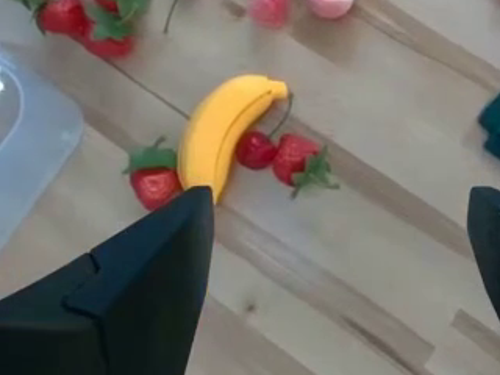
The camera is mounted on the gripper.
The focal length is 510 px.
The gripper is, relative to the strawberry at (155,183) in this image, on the right.
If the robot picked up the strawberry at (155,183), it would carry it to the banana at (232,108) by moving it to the right in the frame.
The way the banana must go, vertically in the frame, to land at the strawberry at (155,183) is down.
